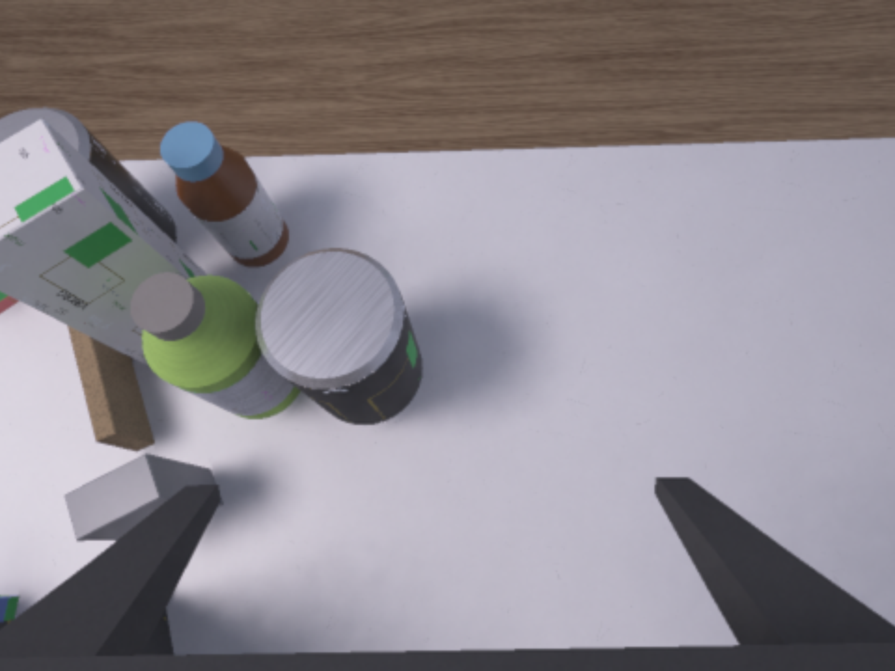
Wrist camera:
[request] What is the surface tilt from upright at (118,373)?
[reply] 0 deg
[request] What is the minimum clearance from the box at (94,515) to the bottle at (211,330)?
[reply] 0.036 metres
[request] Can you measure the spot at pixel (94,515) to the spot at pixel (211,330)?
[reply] 0.111 metres
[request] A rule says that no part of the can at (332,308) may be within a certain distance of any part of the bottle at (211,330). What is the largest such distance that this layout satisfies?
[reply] 0.004 metres
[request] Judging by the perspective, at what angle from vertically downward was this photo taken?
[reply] 19 deg
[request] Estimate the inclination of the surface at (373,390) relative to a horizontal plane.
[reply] 90 deg
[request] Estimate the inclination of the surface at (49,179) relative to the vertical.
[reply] 90 deg
